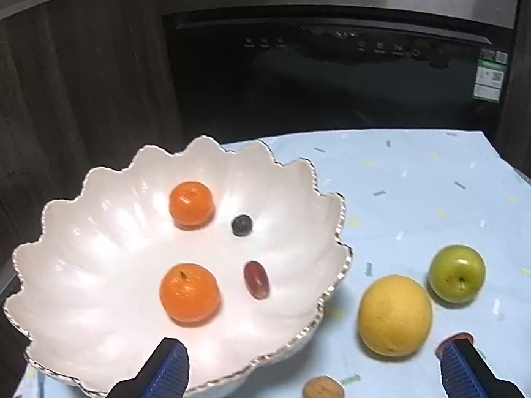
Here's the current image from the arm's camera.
Q: What's the yellow fruit @ (395,305)'s width? Say it as you would aloud.
A: five centimetres
Q: Please tell me the depth of the green apple @ (457,275) as seen from the camera. Say it as you would aloud.
A: twenty-eight centimetres
Q: the white scalloped plate @ (89,311) vs the small brown round fruit @ (324,394), which is further away
A: the white scalloped plate
